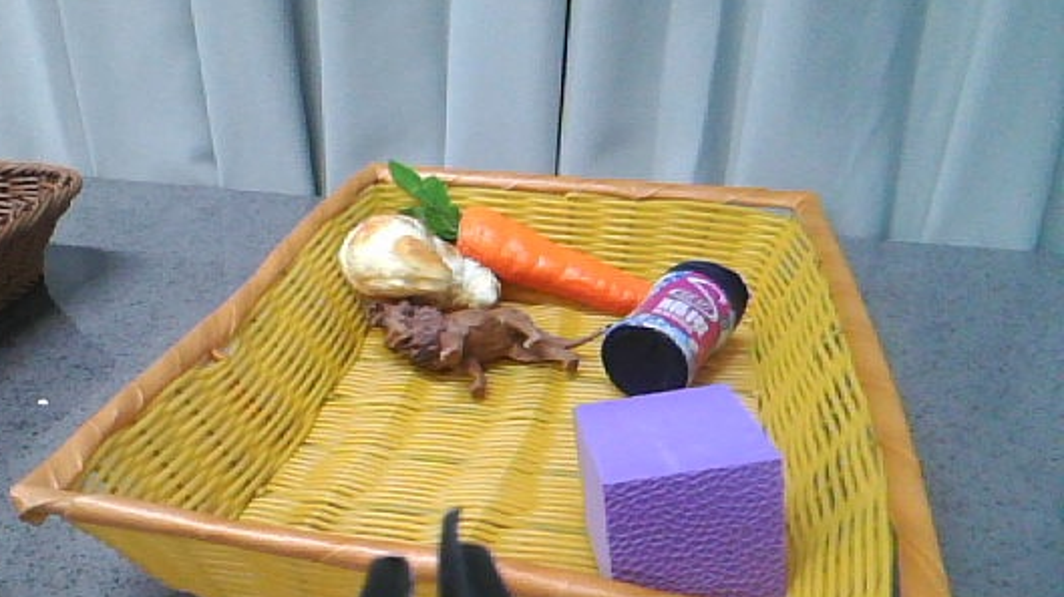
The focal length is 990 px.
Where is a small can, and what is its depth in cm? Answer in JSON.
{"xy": [654, 350], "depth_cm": 48.8}
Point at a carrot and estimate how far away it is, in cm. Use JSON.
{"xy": [529, 260], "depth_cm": 58.7}
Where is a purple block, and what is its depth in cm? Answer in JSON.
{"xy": [682, 471], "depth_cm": 32.9}
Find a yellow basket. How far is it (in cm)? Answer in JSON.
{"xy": [280, 455], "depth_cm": 45.6}
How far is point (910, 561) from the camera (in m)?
0.302
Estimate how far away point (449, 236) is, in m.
0.601
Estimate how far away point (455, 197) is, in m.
0.627
